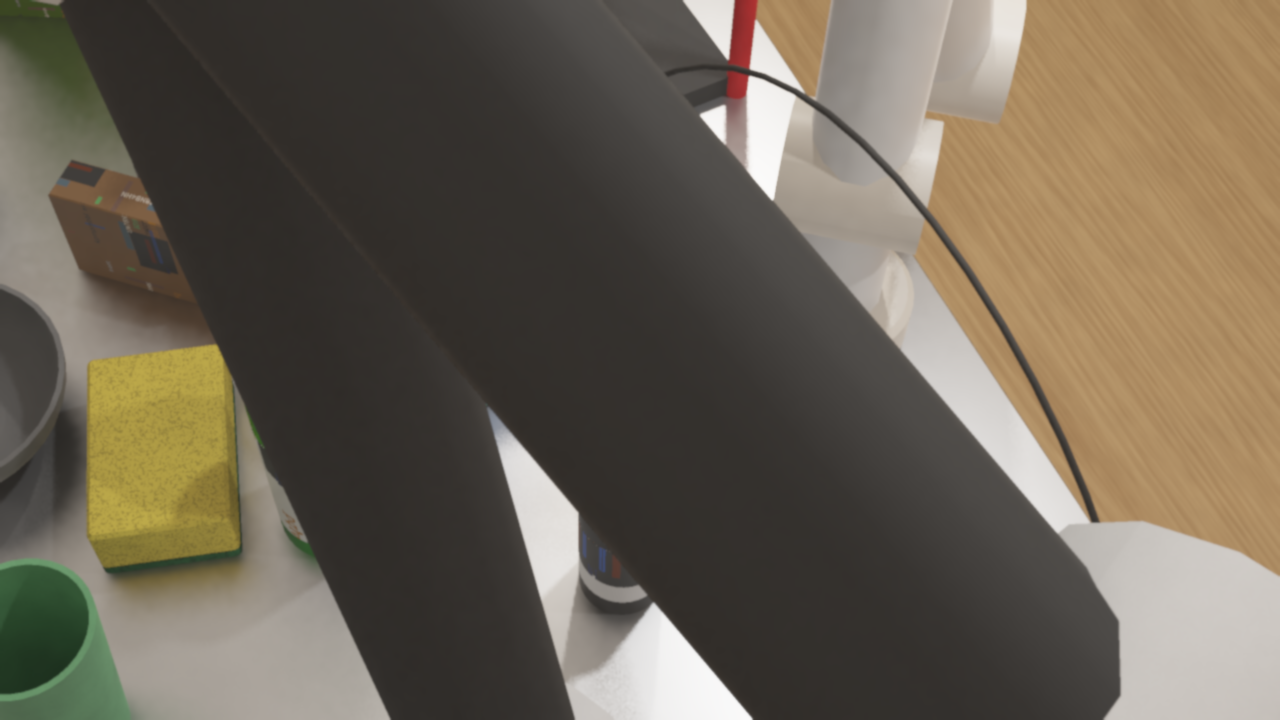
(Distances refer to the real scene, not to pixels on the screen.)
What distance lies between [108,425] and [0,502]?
7.8 cm

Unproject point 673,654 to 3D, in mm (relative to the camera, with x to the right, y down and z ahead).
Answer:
(17, 149, 871)

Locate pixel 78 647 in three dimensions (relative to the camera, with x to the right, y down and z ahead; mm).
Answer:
(-268, 137, 822)

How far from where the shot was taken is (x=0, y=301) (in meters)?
0.937

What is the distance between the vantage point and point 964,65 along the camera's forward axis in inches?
35.87

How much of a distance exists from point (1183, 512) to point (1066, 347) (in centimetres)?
22.9

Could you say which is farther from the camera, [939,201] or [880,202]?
[939,201]

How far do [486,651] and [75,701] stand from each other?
28.9 centimetres

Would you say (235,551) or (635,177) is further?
(235,551)

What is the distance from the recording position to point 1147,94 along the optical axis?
7.024 feet

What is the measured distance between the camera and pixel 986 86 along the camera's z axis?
3.034 feet

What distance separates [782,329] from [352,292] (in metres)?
0.160

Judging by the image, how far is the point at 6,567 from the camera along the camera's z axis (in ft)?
2.503

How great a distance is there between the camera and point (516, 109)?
0.946 feet

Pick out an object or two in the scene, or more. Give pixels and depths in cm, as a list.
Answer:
- sponge (162, 459): 88.0 cm

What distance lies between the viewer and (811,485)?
0.285m

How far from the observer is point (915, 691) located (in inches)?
11.18
